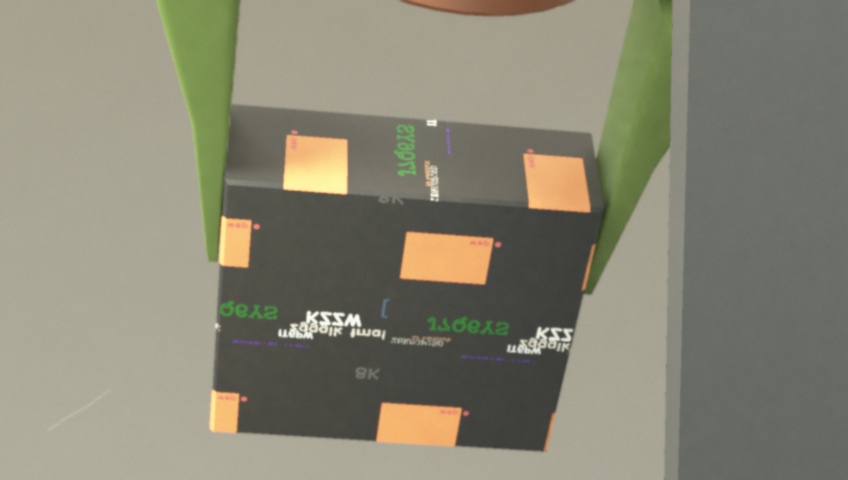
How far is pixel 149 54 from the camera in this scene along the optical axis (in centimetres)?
86.7

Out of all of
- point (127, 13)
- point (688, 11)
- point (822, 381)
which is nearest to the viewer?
point (688, 11)

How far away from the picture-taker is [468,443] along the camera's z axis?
409 mm

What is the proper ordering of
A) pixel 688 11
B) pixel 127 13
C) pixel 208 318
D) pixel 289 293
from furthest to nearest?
pixel 127 13 > pixel 208 318 > pixel 289 293 > pixel 688 11

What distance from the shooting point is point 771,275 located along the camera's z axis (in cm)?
22.8

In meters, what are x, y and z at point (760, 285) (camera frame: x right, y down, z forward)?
(0.044, 0.006, 0.229)

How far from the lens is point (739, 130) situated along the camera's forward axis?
21.1cm

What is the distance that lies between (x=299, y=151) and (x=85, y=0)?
573mm

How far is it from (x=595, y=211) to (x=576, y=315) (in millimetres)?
30

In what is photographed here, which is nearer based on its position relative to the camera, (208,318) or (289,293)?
(289,293)

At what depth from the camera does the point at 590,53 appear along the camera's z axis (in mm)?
838

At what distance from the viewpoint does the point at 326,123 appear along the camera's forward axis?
14.82 inches

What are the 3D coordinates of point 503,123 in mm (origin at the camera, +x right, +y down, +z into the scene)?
(37, -54, 801)

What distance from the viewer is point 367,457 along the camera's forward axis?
65.1 cm

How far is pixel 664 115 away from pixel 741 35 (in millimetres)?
148

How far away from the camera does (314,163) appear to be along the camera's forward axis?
1.198ft

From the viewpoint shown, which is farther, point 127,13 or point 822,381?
point 127,13

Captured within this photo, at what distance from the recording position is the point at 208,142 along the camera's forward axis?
0.354 meters

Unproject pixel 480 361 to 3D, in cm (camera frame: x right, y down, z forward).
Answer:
(1.3, 2.7, 39.2)

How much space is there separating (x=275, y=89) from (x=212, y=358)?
0.601ft

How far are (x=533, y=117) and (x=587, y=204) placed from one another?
440 millimetres

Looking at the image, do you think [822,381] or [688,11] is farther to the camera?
[822,381]

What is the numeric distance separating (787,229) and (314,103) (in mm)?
613
